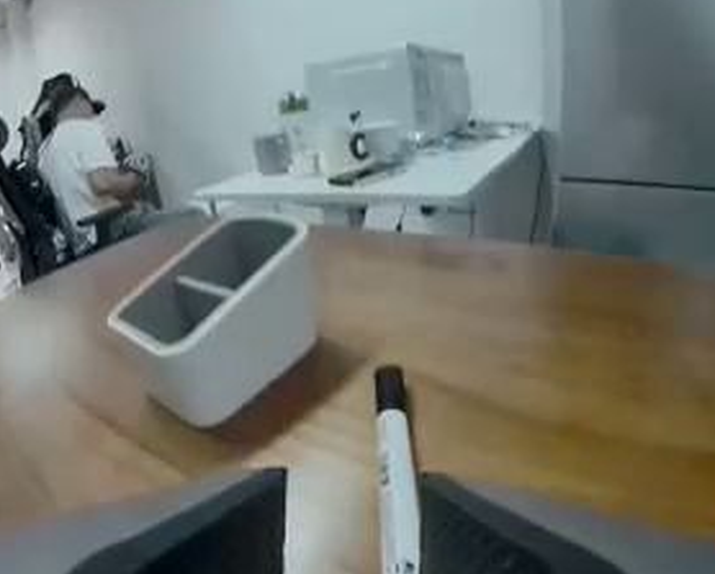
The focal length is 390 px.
Distance of point column 50, row 371 from the lens?

around 28.6 centimeters

Distance of the white two-compartment pen holder at pixel column 219, row 356 from the lens?

around 20.6 centimeters

Distance of point column 474, row 364 from the lens?

around 24.9 centimeters

Distance of point column 68, row 19 from the lens?

around 283.8 centimeters

Distance of point column 487, row 114 from the lens?

around 145.4 centimeters

Distance of point column 405, row 238 from the lens?

around 47.2 centimeters

